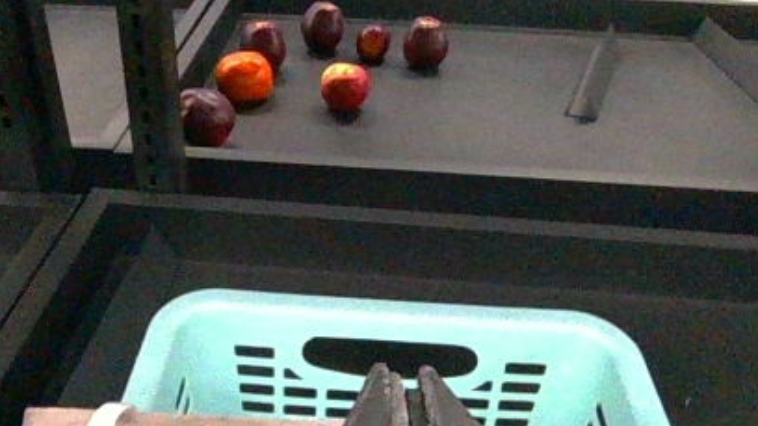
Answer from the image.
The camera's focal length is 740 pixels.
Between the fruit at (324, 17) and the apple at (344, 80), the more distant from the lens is the fruit.
